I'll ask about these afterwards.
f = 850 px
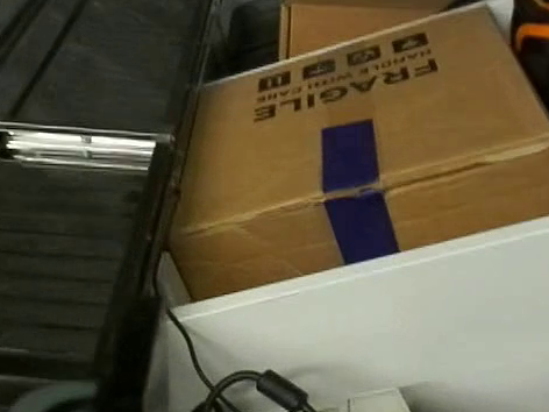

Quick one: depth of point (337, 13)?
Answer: 118.3 cm.
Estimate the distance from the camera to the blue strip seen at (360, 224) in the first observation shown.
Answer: 78.1 cm.
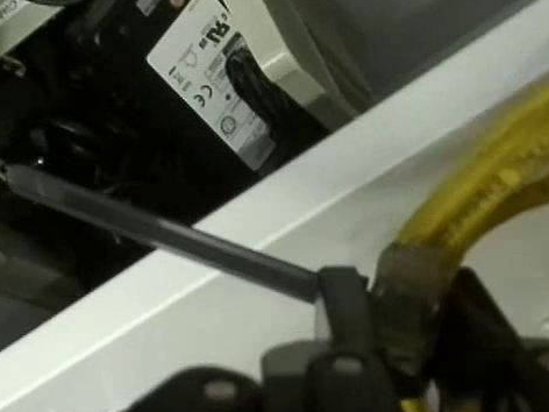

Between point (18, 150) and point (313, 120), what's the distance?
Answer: 18.0 cm.
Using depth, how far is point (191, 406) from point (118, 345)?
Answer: 13.5 cm.
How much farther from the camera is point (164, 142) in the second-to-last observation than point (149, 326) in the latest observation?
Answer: 60.2 cm.
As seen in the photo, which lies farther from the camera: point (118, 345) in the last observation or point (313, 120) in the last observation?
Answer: Point (313, 120) in the last observation.
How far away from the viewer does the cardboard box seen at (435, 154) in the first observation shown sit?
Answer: 77.6 cm.
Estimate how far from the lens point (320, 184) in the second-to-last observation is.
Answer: 79.0 cm.
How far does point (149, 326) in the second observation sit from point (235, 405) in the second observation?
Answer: 12.8 cm.
